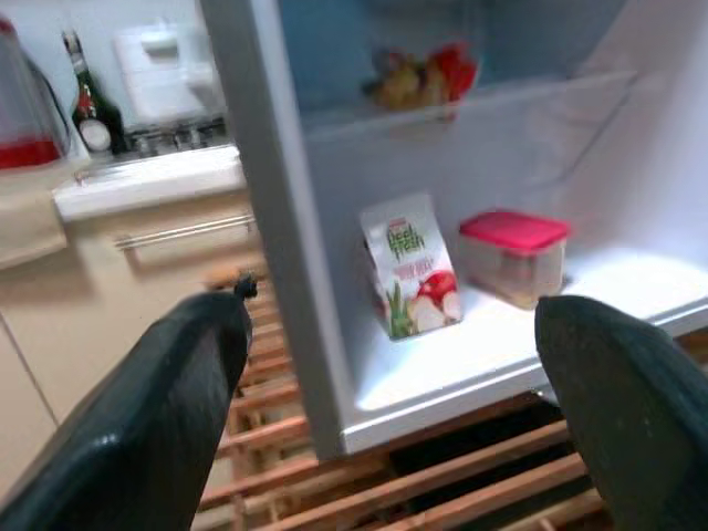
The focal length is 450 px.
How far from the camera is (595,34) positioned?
0.449 m

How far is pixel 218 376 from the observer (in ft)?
0.272

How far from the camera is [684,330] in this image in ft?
1.377

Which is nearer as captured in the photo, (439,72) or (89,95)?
(439,72)

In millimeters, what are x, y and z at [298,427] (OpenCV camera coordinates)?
(-50, 135, 368)

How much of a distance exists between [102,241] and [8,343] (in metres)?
0.216

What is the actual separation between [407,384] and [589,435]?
0.934 feet

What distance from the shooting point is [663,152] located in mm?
417

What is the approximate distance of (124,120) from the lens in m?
1.077

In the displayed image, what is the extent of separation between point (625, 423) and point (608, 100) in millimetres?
482

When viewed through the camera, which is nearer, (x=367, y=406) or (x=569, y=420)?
(x=569, y=420)

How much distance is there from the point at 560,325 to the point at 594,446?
0.023 metres

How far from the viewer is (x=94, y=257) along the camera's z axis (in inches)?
25.93

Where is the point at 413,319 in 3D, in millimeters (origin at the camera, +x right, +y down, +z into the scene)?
(50, 50, 410)

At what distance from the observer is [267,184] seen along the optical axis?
0.260 meters

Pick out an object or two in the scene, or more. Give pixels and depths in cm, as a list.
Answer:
- carton (410, 267): 40.4 cm

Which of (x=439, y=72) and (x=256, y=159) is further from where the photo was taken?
(x=439, y=72)

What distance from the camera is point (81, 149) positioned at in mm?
1052
